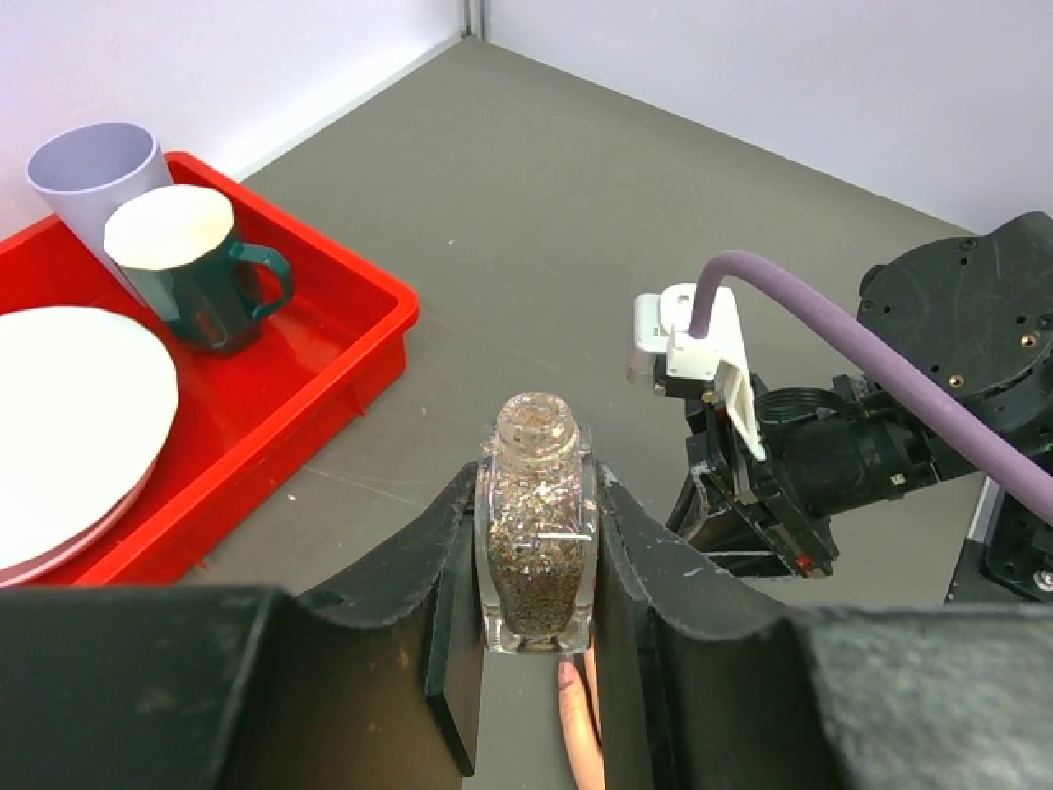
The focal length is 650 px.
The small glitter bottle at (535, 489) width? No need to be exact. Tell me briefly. Looks like 2 centimetres.
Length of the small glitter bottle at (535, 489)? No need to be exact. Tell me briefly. My estimate is 5 centimetres.
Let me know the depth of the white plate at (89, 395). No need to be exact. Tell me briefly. That's 45 centimetres.
